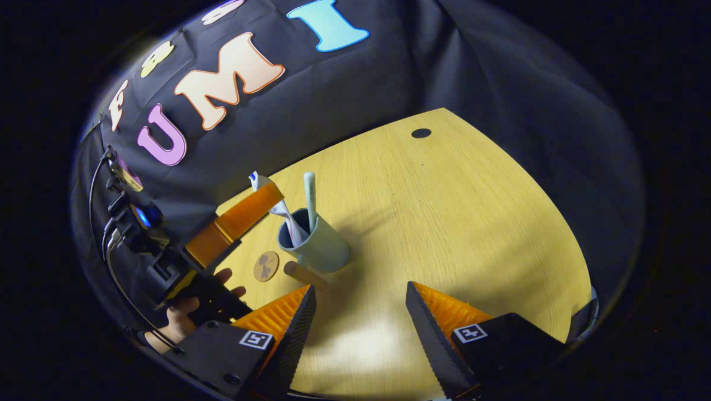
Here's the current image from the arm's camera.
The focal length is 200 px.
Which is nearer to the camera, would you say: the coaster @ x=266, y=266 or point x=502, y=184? point x=502, y=184
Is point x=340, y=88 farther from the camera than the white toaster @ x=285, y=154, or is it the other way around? not in view
